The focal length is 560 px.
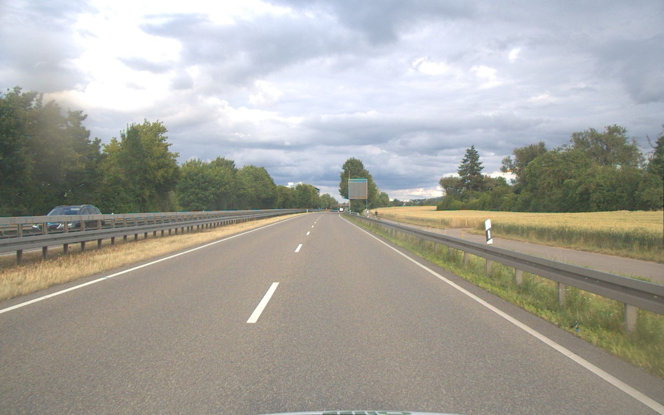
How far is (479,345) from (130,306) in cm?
522

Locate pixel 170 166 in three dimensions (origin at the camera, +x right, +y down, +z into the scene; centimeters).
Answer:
(-1911, -411, 6398)

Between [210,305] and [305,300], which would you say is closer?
[210,305]

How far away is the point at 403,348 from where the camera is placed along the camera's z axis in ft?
20.1

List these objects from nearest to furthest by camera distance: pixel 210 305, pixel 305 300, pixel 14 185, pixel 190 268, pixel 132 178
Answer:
1. pixel 210 305
2. pixel 305 300
3. pixel 190 268
4. pixel 14 185
5. pixel 132 178

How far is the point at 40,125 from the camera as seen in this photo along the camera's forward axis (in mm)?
39649

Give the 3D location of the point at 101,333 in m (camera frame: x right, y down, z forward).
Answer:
(-2.84, 1.49, 6.72)

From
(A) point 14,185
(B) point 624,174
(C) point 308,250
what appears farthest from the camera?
(B) point 624,174

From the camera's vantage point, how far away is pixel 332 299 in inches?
370

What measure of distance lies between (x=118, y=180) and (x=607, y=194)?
58592 millimetres

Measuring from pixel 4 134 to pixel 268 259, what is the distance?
26702 mm

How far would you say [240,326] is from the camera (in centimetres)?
717

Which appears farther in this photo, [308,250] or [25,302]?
[308,250]

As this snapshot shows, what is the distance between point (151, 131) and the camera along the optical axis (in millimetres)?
63368

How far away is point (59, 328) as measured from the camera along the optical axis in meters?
7.00

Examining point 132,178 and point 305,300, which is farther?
point 132,178

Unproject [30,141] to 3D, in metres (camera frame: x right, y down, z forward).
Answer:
(-20.80, -4.06, 37.80)

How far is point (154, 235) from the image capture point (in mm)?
27133

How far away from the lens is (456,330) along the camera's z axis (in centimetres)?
702

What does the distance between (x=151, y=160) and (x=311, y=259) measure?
1936 inches

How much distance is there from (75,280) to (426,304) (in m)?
7.02

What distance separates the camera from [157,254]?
17.1m

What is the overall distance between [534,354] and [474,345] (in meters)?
0.73
